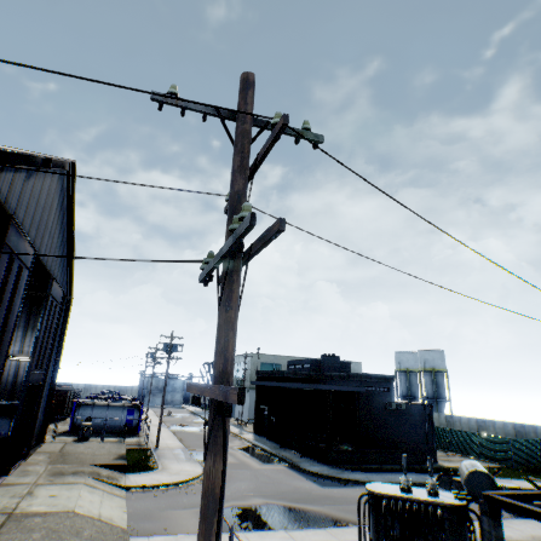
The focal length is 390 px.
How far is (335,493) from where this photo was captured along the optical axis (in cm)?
2494

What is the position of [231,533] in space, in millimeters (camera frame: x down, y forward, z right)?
(6700, 10668, -1036)

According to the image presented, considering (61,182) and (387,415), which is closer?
(61,182)

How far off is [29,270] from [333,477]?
23.8m

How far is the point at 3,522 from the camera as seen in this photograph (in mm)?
14584

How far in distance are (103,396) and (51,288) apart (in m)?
32.4

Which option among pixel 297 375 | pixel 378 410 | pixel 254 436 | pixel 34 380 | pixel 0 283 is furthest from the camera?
pixel 254 436

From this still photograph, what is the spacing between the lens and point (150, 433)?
42669 mm

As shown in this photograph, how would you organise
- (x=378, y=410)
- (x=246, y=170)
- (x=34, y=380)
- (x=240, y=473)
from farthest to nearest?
1. (x=378, y=410)
2. (x=240, y=473)
3. (x=34, y=380)
4. (x=246, y=170)

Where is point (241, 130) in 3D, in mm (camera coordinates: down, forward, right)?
(-1758, 4633, -367)

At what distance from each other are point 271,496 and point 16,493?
42.2ft

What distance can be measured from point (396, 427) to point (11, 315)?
32359 mm

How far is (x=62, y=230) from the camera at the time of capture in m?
23.9

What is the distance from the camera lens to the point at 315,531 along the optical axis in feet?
57.7

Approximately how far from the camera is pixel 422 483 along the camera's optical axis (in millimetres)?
28769

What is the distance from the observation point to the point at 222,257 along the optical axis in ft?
13.6

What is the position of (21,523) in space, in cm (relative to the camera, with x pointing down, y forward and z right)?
(904, 1460, -906)

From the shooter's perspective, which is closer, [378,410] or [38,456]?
[38,456]

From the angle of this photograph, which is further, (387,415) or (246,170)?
(387,415)

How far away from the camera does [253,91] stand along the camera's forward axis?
4859mm

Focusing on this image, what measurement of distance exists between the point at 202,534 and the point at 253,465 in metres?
30.5

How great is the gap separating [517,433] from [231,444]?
30.4 meters

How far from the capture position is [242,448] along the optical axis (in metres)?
38.8
